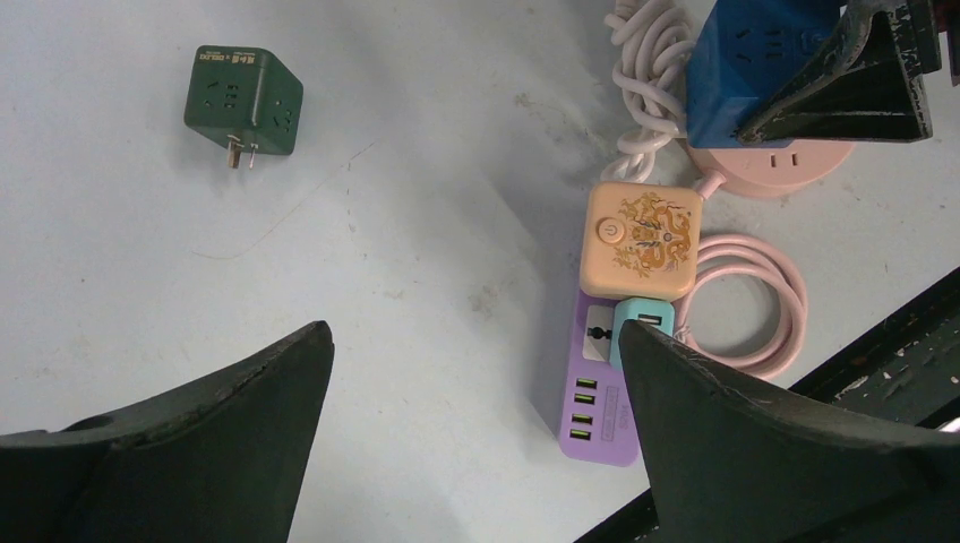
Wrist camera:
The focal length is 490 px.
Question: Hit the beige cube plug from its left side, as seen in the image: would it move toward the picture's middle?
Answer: no

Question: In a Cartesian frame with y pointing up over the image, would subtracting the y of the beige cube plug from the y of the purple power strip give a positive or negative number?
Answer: negative

